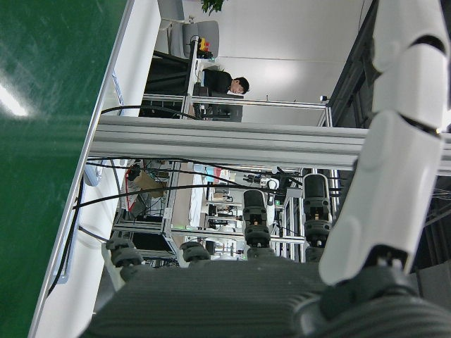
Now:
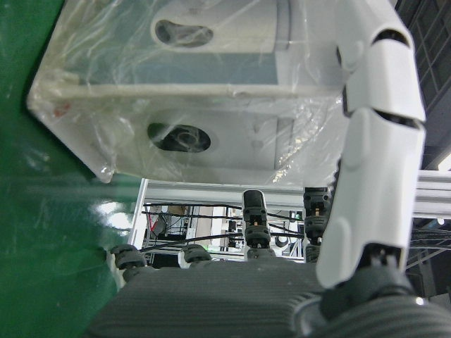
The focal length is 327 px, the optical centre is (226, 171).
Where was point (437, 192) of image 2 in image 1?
hidden
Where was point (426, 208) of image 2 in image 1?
hidden
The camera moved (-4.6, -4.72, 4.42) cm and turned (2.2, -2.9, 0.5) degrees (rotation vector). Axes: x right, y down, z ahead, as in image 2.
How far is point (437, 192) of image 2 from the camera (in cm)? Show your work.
Same point in image 1: hidden, so can't triangulate
Estimated depth ~ 43.8 cm
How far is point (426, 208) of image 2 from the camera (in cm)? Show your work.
Same point in image 1: hidden, so can't triangulate
Estimated depth ~ 43.9 cm
